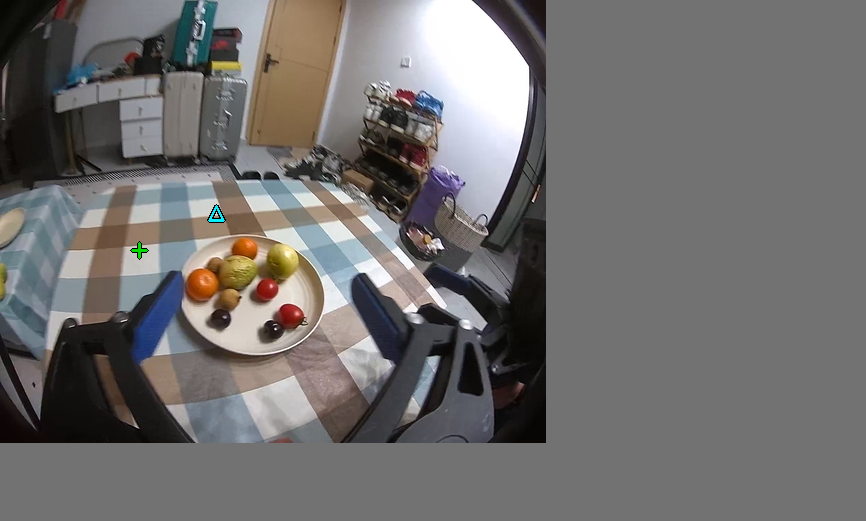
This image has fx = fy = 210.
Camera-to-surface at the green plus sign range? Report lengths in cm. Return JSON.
{"value_cm": 30.1}
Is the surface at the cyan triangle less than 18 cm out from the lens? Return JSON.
{"value": false}
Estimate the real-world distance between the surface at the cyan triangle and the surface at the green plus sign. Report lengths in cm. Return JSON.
{"value_cm": 17.6}
